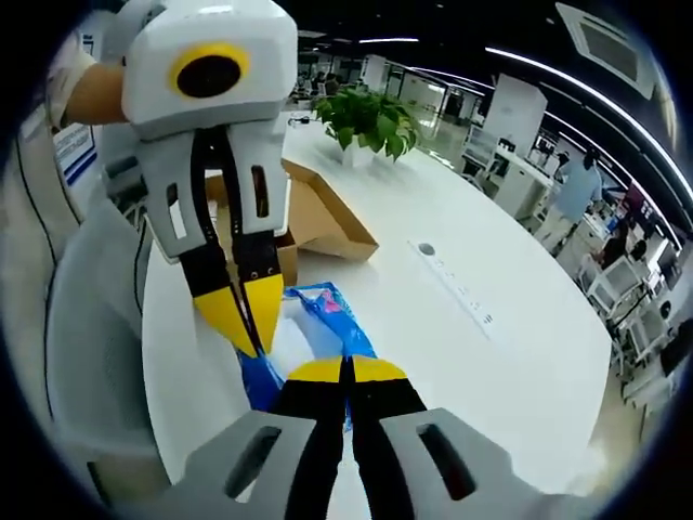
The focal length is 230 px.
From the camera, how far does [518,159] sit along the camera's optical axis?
245.5 centimetres

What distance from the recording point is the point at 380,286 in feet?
1.334

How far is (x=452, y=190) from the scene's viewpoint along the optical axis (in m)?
0.799

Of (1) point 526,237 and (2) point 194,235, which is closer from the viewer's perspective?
(2) point 194,235

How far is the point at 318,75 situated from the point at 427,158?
597.9 centimetres

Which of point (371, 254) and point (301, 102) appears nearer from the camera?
point (371, 254)

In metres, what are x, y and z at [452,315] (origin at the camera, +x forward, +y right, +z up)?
(0.380, 0.192, -0.110)

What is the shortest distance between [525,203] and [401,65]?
17.680 feet

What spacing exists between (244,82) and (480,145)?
11.263 feet

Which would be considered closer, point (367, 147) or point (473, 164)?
point (367, 147)

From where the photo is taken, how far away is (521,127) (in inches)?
130.69

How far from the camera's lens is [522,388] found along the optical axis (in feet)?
0.895

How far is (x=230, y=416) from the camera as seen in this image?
0.208 m

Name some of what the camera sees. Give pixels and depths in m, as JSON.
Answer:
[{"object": "power strip", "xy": [460, 296], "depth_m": 0.417}, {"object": "potted green plant", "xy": [368, 116], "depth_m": 0.602}, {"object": "open brown cardboard shoe box", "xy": [319, 217], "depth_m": 0.461}, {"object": "table", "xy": [487, 368], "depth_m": 0.304}, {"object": "blue pack", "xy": [330, 314], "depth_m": 0.143}]

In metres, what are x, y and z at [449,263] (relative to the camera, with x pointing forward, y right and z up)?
(0.482, 0.232, -0.017)

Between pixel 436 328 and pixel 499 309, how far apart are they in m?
0.183

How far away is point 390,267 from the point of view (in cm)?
44.5

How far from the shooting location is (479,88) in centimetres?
377.9
